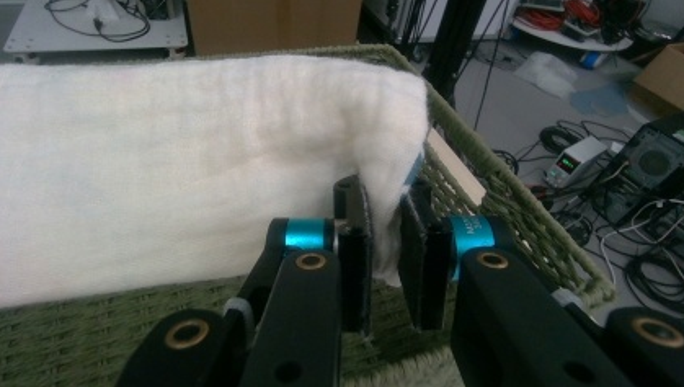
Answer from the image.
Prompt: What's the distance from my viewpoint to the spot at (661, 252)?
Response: 48.3 in

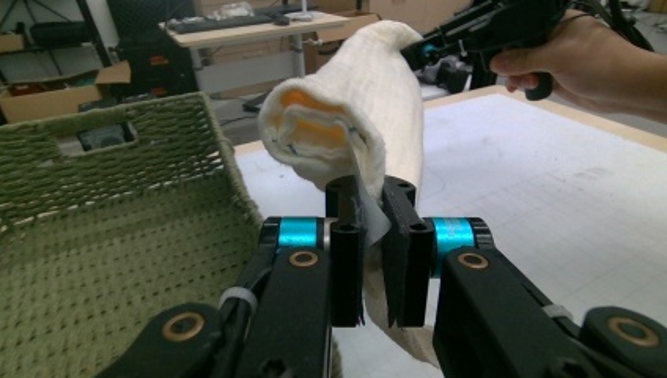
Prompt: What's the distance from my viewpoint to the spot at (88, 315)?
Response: 11.6 in

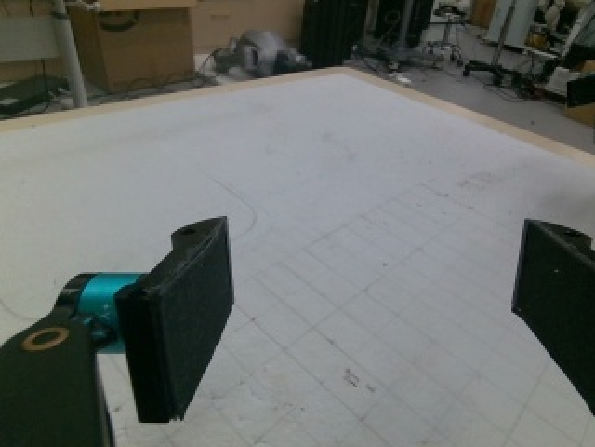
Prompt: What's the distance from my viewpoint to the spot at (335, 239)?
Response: 10.4 in

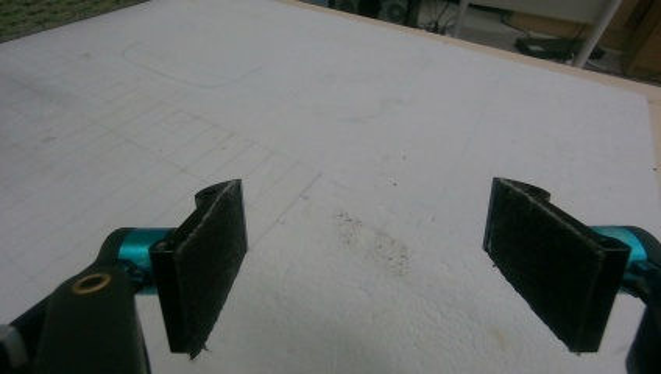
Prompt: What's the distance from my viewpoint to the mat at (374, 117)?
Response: 10.8 in

